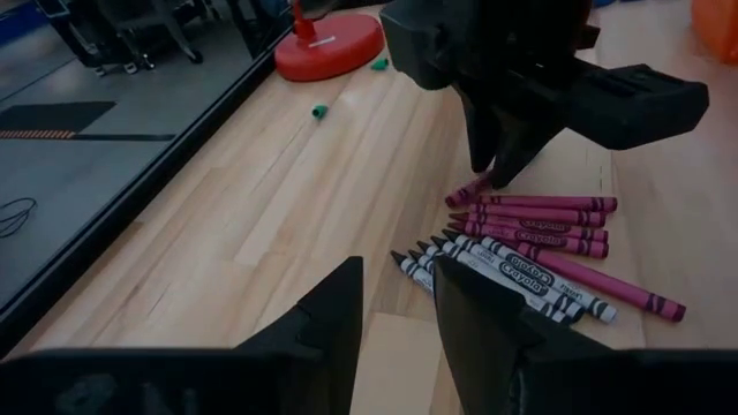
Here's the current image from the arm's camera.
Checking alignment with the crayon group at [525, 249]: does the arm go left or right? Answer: right
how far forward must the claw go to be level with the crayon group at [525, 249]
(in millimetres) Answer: 101 mm
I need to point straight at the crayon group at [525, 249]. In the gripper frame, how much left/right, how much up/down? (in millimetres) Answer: 80 mm right; 40 mm down
